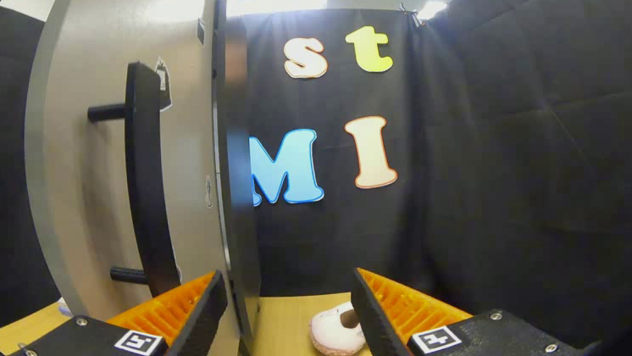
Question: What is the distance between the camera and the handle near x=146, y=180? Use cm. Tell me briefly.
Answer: 11.3 cm or so.

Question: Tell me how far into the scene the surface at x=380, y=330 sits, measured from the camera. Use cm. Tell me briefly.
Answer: Maybe 9.6 cm.

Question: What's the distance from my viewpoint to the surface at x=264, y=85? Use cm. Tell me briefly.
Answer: About 95.8 cm from the camera.

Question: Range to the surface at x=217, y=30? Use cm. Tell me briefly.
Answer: 37.2 cm, roughly.

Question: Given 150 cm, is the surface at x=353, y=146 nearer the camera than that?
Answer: yes

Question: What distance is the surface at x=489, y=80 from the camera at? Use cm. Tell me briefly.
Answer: 72.7 cm.

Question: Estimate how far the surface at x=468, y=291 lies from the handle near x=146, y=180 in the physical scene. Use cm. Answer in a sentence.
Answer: It's about 104.6 cm.

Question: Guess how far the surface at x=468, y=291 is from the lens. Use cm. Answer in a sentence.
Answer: That's 79.2 cm.

